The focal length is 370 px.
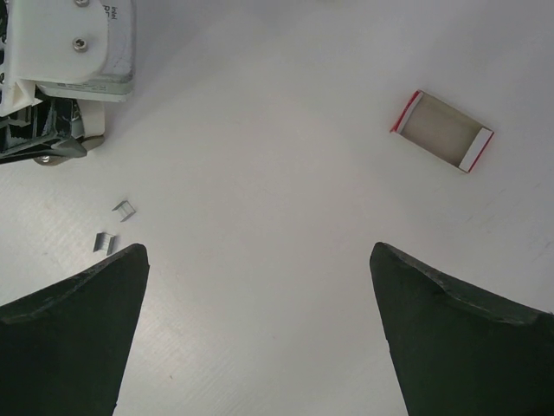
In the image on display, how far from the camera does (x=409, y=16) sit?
29.7 centimetres

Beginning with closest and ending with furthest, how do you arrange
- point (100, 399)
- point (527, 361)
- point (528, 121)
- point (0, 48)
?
point (527, 361), point (100, 399), point (0, 48), point (528, 121)

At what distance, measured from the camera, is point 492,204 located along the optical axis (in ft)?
0.985

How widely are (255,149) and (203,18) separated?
11.6 centimetres

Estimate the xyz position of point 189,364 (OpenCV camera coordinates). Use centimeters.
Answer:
(-7.5, 13.3, 31.2)

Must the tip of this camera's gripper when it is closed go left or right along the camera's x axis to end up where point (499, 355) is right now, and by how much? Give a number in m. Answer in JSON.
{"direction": "right", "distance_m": 0.050}

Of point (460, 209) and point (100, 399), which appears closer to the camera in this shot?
point (100, 399)

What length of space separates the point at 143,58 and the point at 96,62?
6.85 inches

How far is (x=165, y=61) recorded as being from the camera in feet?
0.998

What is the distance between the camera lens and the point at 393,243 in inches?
11.96

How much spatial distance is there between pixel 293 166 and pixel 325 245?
0.069m

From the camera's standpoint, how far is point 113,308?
11.2cm

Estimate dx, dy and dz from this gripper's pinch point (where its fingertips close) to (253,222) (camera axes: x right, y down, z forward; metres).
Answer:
(-0.012, -0.005, 0.157)

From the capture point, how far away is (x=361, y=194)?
0.303 m

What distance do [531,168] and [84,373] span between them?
0.332 metres

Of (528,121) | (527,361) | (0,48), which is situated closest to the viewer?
(527,361)

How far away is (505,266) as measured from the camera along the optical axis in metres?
0.302

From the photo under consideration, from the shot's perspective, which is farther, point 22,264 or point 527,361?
point 22,264

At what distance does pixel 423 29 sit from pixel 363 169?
0.120 metres

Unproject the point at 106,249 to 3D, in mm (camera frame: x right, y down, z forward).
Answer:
(-143, 35, 307)

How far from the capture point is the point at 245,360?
1.019 ft

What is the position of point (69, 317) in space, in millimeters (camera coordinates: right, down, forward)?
(-49, 26, 86)

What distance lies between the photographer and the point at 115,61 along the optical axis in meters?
0.154

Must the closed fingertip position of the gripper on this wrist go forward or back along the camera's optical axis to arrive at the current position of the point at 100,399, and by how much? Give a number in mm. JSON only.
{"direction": "back", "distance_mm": 46}

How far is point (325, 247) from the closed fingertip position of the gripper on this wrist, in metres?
0.164

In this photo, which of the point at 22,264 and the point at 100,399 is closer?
the point at 100,399

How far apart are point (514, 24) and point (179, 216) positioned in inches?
12.06
